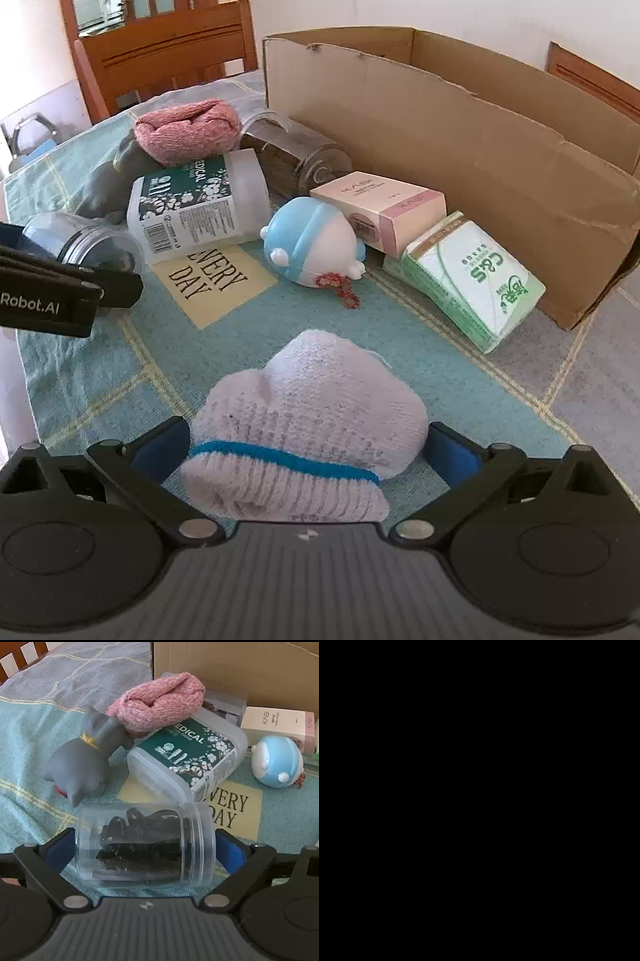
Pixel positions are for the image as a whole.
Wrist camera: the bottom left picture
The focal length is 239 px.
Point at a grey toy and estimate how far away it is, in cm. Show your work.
Pixel: (84, 758)
Opposite edges: (62, 794), (117, 719)
Apparent size = sqrt((117 - 62)^2 + (794 - 719)^2) = 93 px
True size ≈ 7.2 cm
Distance = focal length * true size / apparent size = 239 * 7.2 / 93 = 18.5 cm
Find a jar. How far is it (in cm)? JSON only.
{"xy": [145, 844], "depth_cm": 11.9}
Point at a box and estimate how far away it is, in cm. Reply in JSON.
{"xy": [261, 665], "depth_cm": 20.2}
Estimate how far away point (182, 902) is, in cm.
5.9
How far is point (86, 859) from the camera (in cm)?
11.8
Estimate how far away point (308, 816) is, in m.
0.18
